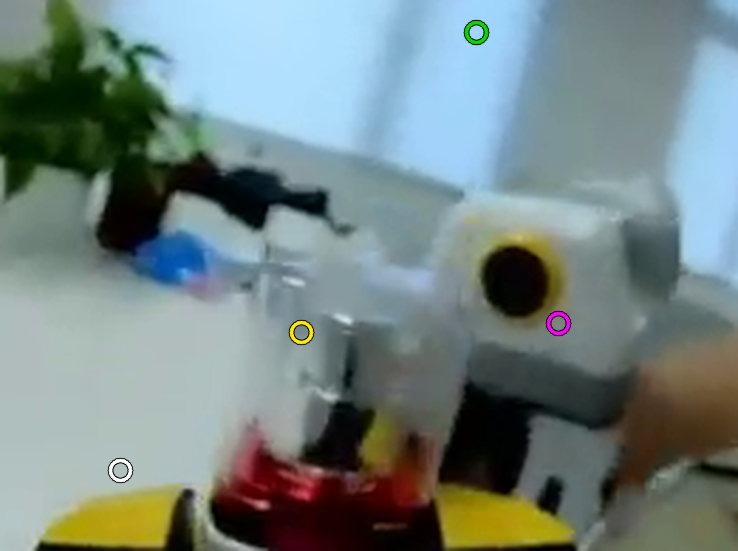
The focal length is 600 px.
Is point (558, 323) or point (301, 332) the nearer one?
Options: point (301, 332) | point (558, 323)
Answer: point (301, 332)
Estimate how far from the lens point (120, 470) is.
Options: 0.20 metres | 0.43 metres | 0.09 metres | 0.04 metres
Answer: 0.43 metres
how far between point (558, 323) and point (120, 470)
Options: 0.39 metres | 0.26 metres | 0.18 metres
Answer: 0.39 metres
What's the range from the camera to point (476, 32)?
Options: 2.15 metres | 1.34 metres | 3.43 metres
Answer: 2.15 metres
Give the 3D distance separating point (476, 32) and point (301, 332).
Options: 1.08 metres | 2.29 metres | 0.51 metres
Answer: 2.29 metres
